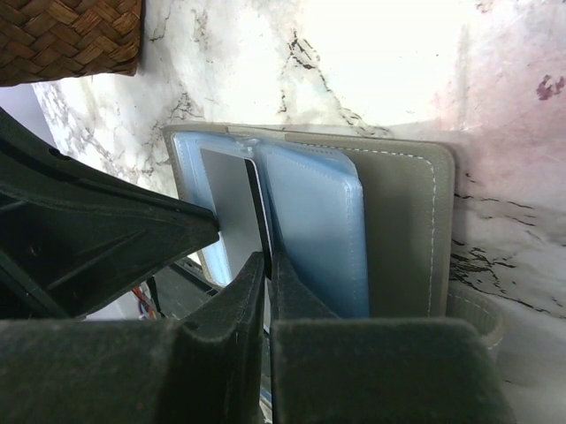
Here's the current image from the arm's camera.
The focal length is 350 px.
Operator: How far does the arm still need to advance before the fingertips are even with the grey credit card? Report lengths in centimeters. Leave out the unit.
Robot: 2.5
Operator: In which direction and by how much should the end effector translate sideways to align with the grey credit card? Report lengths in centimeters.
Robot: 1.6 to the left
